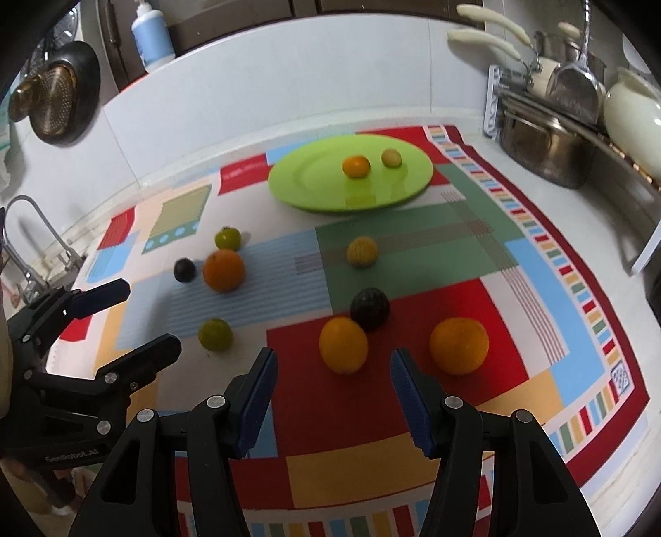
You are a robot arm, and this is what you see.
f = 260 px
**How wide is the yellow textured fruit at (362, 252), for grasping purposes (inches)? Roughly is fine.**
1 inch.

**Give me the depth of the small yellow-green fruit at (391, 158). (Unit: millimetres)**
305 millimetres.

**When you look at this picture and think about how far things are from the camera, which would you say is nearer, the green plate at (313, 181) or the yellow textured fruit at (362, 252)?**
The yellow textured fruit.

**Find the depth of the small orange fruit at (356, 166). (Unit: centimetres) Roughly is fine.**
29 centimetres.

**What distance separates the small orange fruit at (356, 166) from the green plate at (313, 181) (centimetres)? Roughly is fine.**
6 centimetres.

